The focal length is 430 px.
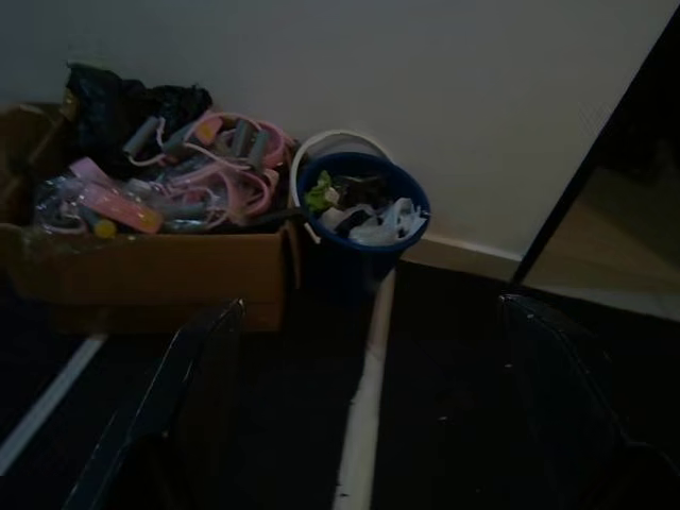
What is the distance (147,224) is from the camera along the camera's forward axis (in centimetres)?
74.5

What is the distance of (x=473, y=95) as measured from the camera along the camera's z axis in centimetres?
89.9

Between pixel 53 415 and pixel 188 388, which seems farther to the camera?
pixel 53 415

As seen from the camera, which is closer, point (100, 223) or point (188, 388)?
point (188, 388)

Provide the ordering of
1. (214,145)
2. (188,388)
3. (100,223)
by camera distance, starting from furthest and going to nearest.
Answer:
(214,145)
(100,223)
(188,388)

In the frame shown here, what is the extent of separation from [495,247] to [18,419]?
1.139 meters

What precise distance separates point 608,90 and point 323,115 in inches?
22.91

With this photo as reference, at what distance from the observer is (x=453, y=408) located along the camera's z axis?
3.055 feet

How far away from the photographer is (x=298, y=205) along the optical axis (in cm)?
86.5

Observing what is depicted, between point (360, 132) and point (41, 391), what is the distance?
869 mm

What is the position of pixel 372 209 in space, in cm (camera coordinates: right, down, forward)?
(6.8, -8.9, 95.3)

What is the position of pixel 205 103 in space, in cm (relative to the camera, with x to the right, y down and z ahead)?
(-32.0, -34.5, 101.8)

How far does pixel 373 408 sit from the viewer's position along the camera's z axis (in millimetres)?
914

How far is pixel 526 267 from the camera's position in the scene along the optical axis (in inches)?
46.31

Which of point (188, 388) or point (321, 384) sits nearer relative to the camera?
point (188, 388)

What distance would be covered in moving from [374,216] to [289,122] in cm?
31.4

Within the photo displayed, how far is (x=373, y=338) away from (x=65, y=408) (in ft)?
2.157

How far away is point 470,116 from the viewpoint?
932mm

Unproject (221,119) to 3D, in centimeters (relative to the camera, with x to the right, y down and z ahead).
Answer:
(-25.0, -27.2, 90.1)

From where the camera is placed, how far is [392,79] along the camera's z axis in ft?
2.992

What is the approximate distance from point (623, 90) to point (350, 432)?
33.83 inches

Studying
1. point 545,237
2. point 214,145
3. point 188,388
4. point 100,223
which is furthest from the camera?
point 545,237

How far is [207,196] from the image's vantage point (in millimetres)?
821
